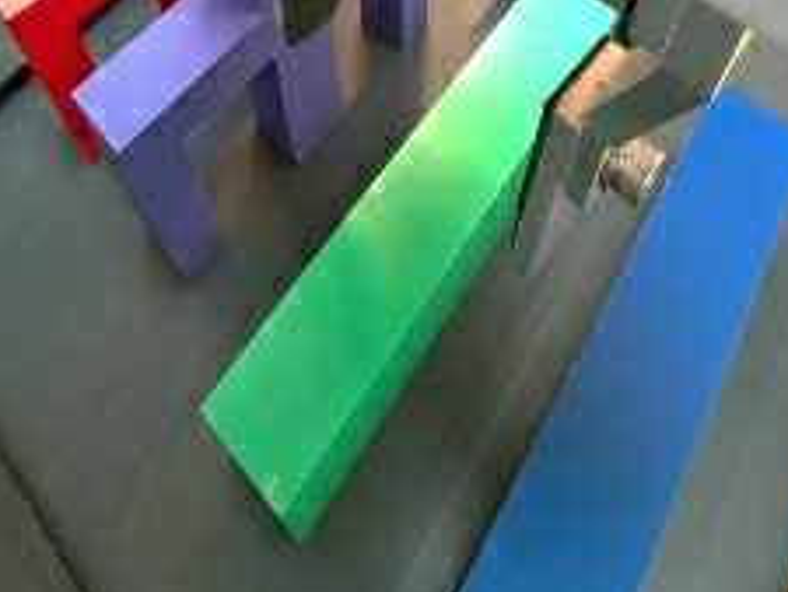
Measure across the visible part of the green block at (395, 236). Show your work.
True size ~ 4.8 cm
Opposite edges: (356, 210), (467, 283)
Size in the image = sqrt((467 - 356)**2 + (283 - 210)**2) = 133 px
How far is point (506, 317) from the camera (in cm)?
21.7
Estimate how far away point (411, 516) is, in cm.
18.9
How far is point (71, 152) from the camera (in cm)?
26.1
